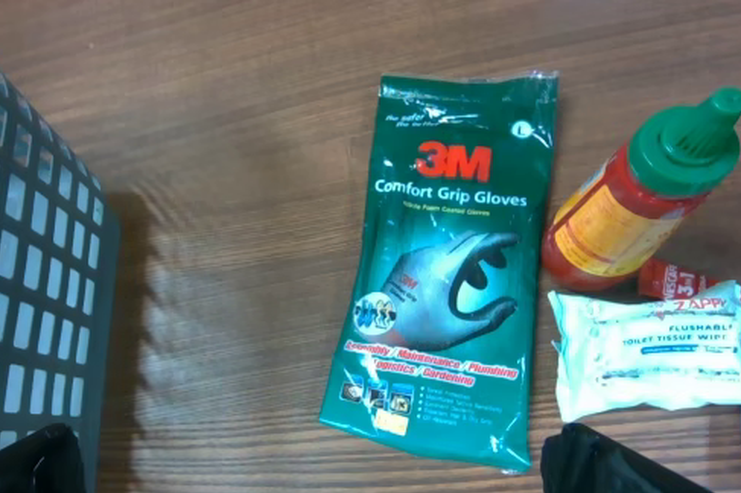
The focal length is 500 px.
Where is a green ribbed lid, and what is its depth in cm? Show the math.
Location: (682, 152)
Endpoints: (679, 107), (710, 188)
Size in the image = sqrt((710 - 679)^2 + (188 - 107)^2) = 87 px
Actual size ≈ 3.8 cm
Depth = focal length * actual size / size in the image = 500 * 3.8 / 87 = 21.8 cm
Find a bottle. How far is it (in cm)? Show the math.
Location: (615, 221)
Endpoints: (616, 152), (682, 218)
Size in the image = sqrt((682 - 616)^2 + (218 - 152)^2) = 93 px
Actual size ≈ 4.6 cm
Depth = focal length * actual size / size in the image = 500 * 4.6 / 93 = 24.7 cm
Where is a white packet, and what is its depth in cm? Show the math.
Location: (670, 355)
Endpoints: (667, 302), (674, 408)
Size in the image = sqrt((674 - 667)^2 + (408 - 302)^2) = 106 px
Actual size ≈ 6.5 cm
Depth = focal length * actual size / size in the image = 500 * 6.5 / 106 = 30.7 cm
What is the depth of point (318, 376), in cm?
36.6
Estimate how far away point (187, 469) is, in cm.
36.3
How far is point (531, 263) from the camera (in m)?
0.349
